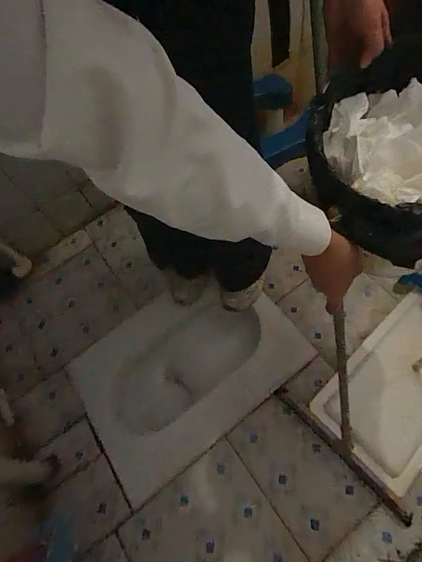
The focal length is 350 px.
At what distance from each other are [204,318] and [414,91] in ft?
2.458

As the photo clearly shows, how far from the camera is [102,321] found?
1051 millimetres

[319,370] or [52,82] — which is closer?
[52,82]

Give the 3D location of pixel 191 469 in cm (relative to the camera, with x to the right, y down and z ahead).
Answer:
(-4.1, 42.7, 84.0)

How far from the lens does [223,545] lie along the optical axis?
2.495ft

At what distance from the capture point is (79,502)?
831 mm

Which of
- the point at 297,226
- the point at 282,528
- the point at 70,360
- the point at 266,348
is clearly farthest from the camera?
the point at 70,360

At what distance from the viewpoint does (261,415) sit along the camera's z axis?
85.9 cm

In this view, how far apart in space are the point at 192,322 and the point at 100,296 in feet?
0.931

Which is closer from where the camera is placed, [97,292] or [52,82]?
[52,82]

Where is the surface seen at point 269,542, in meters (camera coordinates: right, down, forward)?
(0.122, 0.530, 0.746)

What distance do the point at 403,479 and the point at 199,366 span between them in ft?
1.727

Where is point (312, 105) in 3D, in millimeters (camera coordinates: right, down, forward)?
(156, -271, 517)

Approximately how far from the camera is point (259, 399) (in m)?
0.875

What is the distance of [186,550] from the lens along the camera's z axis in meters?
0.769

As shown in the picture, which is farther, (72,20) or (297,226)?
(297,226)

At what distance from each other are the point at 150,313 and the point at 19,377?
37.2cm

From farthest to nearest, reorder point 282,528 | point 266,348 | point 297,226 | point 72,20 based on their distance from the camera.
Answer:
point 266,348 > point 282,528 > point 297,226 > point 72,20

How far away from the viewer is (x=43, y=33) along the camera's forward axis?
0.177 meters

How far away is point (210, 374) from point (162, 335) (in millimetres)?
190

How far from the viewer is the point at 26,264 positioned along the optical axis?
3.593 ft

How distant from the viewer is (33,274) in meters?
1.151

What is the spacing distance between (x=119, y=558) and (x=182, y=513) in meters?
0.145
